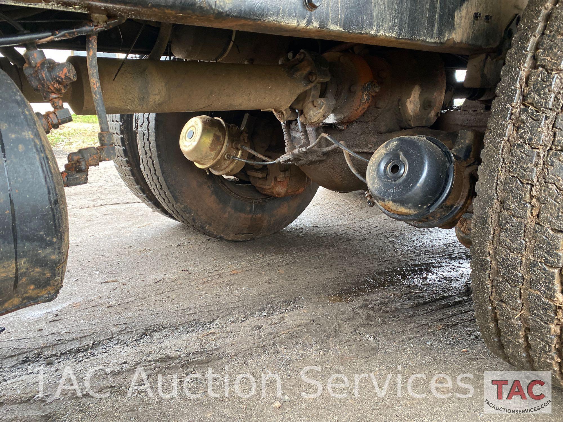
The dual rear wheel located at 193,183 — how wide is it in reality?
a) 0.2 meters
b) 0.3 meters
c) 0.5 meters
d) 0.1 meters
c
Tell me how far into the scene the dual rear wheel located at 193,183 sits, measured from the camera.
a) 7.2 meters
b) 4.4 meters
c) 2.7 meters
c
